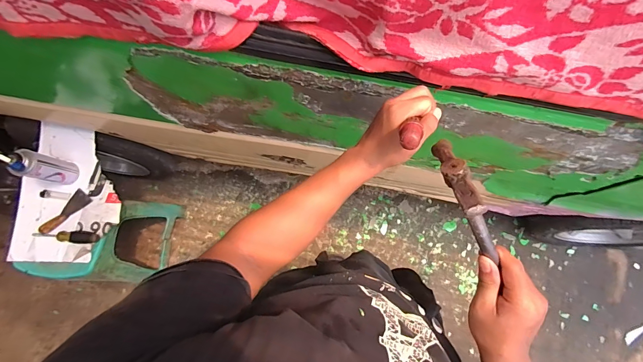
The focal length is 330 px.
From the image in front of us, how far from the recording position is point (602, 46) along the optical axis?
410 mm

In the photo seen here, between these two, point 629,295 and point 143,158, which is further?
point 629,295

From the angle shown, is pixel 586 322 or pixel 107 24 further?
pixel 586 322

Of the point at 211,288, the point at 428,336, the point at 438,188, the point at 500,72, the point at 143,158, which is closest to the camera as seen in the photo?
the point at 211,288

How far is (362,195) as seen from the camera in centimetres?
143.8

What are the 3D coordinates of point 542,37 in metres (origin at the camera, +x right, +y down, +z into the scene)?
(0.270, -0.175, 0.408)

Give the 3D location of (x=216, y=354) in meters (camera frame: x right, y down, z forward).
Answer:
(-0.075, 0.124, 0.239)

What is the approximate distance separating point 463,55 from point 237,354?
429 millimetres

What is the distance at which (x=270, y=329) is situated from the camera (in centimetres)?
27.6

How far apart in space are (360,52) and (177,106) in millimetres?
422

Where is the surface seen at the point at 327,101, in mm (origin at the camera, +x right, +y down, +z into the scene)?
(10, -146, 612)

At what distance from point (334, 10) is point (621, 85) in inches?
16.32

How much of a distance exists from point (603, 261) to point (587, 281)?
0.12 m

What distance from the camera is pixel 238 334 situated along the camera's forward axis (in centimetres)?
26.4

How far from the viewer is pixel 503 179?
0.95m

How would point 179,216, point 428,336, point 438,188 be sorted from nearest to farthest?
point 428,336 → point 438,188 → point 179,216

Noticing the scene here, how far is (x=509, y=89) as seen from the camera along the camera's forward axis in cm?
49.5

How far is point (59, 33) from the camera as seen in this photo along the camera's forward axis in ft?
1.63

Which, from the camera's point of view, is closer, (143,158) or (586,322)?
(143,158)

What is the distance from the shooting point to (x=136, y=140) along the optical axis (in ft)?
3.33

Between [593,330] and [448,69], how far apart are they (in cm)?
149.9

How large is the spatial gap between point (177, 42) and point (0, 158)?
0.61m

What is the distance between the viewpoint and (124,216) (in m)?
1.01
